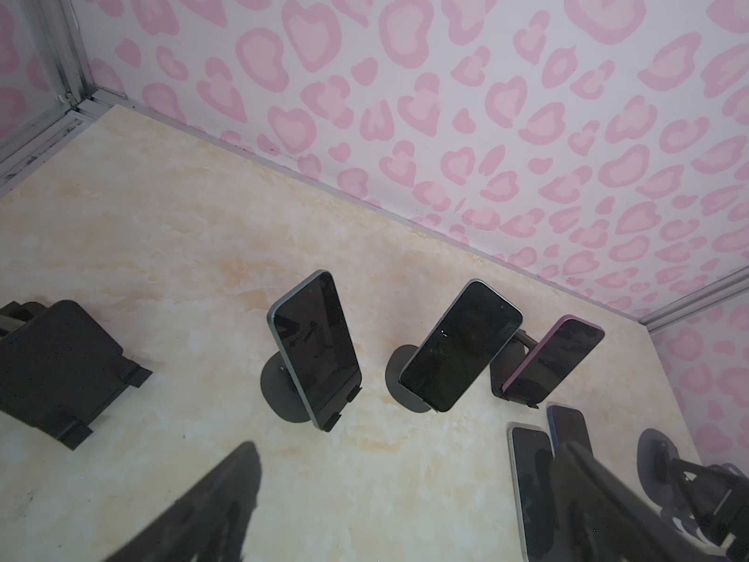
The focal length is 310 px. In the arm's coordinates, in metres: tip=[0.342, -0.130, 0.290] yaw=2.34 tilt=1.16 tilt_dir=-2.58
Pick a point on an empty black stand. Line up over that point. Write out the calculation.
Empty black stand: at (41, 366)
Where the gripper would land: (271, 513)
Gap right in the image ≈ -0.185 m
Gap up in the image ≈ 0.076 m
Image right, in the arm's axes = (cos(yaw), sin(yaw)) = (cos(2.34), sin(2.34)) = (-0.696, 0.718)
Image up, in the arm's axes = (-sin(yaw), cos(yaw)) = (-0.718, -0.696)
Move = gap right × image right + gap up × image up = -0.185 × (-0.696, 0.718) + 0.076 × (-0.718, -0.696) = (0.074, -0.186) m
New position = tip + move = (0.342, -0.130) + (0.074, -0.186) = (0.416, -0.316) m
Distance to move = √(0.074² + (-0.186)²) = 0.200 m
Lined up to begin with (within 0.02 m)? 0.200 ≥ 0.02, so no
